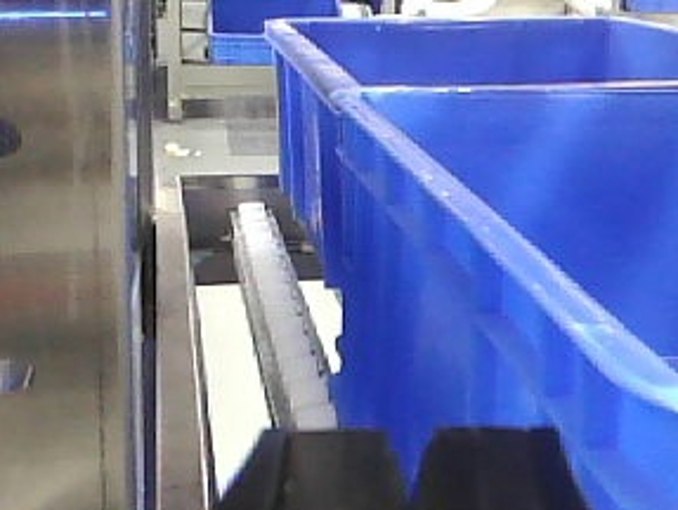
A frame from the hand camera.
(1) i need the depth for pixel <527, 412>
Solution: 31.6 cm
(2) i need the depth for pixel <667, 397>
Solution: 22.8 cm
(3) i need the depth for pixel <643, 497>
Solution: 24.7 cm
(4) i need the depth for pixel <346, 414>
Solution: 62.3 cm
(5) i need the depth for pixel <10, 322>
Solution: 23.1 cm
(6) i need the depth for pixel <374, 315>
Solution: 52.7 cm
